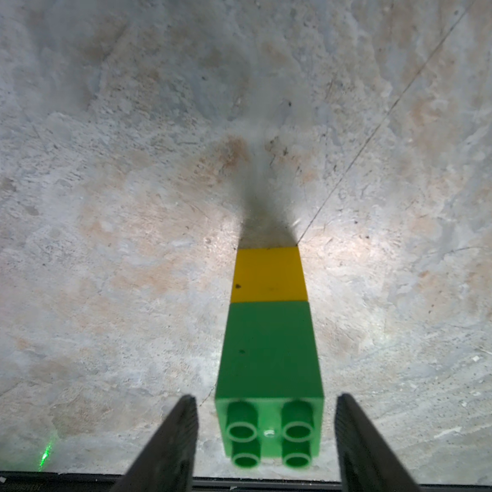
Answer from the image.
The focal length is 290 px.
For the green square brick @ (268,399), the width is 3.1 cm.
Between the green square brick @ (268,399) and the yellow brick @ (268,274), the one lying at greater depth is the yellow brick.
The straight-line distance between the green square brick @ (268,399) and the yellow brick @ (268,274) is 5.4 cm.
